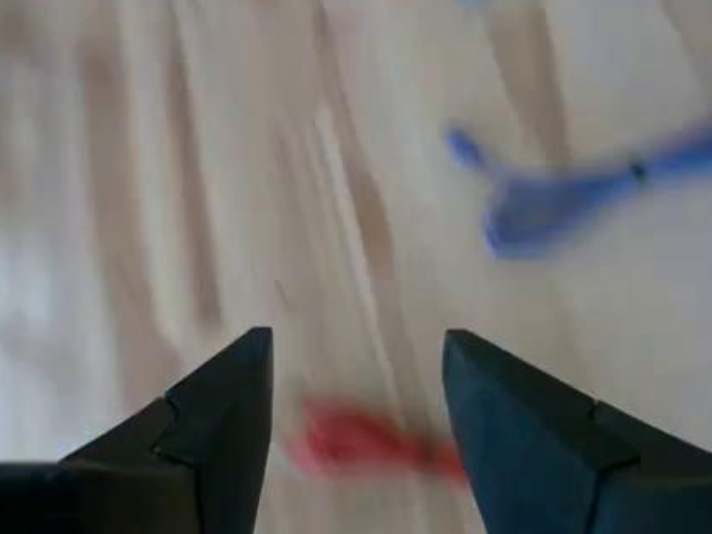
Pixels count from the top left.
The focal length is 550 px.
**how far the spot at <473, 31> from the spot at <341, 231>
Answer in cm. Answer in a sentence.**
I get 13.6 centimeters.

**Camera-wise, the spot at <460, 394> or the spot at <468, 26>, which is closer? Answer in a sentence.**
That's the spot at <460, 394>.

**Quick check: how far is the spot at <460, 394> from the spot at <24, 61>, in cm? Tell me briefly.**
roughly 45.1 centimeters

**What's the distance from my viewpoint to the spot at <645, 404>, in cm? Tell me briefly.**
Somewhere near 25.8 centimeters.

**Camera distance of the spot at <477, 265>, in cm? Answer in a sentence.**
I'd estimate 28.8 centimeters.

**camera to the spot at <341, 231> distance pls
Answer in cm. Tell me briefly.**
About 31.0 centimeters.

